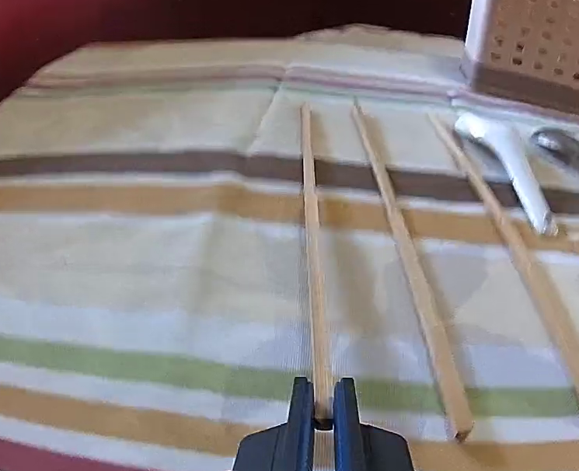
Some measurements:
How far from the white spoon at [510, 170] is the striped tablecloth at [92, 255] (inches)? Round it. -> ~9 in
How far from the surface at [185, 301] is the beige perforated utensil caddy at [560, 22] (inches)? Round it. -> ~14 in
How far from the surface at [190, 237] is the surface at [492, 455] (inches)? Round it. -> ~6 in
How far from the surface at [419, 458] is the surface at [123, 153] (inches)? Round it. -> ~9 in
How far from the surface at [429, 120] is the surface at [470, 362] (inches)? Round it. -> ~8 in
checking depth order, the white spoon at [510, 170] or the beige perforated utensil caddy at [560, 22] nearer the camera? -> the white spoon
